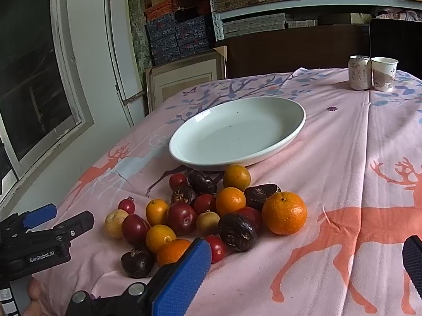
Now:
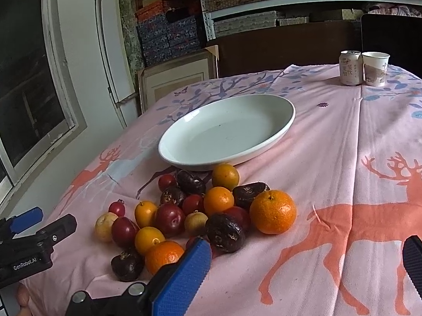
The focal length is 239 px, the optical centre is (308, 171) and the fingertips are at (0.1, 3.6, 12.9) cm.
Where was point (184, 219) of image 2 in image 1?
[196, 218]
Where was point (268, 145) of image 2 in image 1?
[279, 147]
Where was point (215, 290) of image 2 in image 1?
[226, 287]
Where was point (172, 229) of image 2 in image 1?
[183, 227]
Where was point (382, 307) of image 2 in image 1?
[389, 306]
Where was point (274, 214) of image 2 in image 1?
[287, 215]
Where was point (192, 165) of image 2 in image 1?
[203, 165]
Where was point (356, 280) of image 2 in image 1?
[364, 280]
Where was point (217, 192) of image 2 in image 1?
[230, 192]
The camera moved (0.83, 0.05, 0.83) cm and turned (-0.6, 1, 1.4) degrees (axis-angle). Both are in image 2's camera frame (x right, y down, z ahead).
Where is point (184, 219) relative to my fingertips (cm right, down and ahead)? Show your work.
Same point in image 1: (196, 218)
Lens distortion: too large to triangulate
Estimated depth: about 24.4 cm
Right of the camera: about -14.3 cm
Down from the camera: about 5.5 cm
From the fingertips = (right, down, depth) - fingertips = (-14.3, 5.5, 24.4) - (0.1, 3.6, 12.9) = (-14.4, 1.9, 11.5) cm
Would closing now pinch that exact spot? no
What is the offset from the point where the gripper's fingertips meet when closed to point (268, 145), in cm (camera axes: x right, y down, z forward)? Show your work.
Same point in image 1: (279, 147)
Lens distortion: small
Without the rotation = (279, 147) rotated by (0.6, -1, -1.4) degrees = (274, 145)
Parallax in x = 274 - 268 = 6 px, too small to triangulate
Estimated depth: about 33.6 cm
Right of the camera: about -5.7 cm
Down from the camera: about -3.8 cm
From the fingertips = (right, down, depth) - fingertips = (-5.7, -3.8, 33.6) - (0.1, 3.6, 12.9) = (-5.8, -7.4, 20.7) cm
Would closing now pinch that exact spot? no
